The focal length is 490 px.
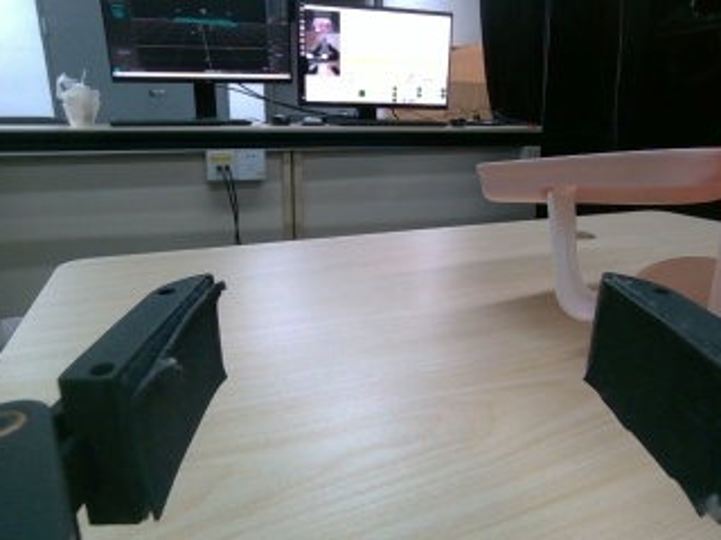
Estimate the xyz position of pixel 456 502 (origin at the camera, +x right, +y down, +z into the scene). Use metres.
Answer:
(0.039, 0.095, 0.198)

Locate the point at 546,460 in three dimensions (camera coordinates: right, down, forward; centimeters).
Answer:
(8.5, 8.7, 22.4)

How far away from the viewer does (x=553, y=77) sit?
1.413m

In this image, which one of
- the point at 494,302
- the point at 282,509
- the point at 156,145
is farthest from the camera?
the point at 156,145

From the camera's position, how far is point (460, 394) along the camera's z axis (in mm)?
275

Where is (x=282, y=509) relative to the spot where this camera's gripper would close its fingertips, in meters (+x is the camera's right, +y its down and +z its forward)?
(-0.039, 0.087, 0.078)

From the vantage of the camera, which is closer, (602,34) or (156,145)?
(156,145)

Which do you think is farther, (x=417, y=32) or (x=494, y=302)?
(x=417, y=32)

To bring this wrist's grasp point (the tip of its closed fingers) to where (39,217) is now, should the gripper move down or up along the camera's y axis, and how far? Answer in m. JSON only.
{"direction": "up", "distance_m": 0.110}

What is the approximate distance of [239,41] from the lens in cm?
120.7

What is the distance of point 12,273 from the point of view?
945mm

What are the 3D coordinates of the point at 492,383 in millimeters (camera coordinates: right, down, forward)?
(77, 66, 286)

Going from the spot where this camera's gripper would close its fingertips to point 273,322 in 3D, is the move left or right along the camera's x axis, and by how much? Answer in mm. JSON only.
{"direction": "left", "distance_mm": 72}

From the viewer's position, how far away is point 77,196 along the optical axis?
953mm

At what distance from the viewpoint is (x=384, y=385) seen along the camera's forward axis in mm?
281

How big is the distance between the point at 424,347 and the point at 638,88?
138.0 cm

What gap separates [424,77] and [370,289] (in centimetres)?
113.2

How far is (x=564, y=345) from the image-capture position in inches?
13.22

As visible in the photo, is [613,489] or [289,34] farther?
[289,34]

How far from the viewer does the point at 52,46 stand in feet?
5.971

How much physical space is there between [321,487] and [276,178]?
94.6 cm

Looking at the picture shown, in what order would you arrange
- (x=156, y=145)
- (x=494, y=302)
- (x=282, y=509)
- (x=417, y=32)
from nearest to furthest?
1. (x=282, y=509)
2. (x=494, y=302)
3. (x=156, y=145)
4. (x=417, y=32)

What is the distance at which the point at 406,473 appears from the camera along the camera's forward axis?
0.214 metres

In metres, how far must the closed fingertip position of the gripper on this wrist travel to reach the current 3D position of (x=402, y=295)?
0.303

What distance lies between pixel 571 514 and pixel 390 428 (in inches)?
3.42

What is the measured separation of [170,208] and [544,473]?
96.5 centimetres

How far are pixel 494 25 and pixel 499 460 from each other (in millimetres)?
1673
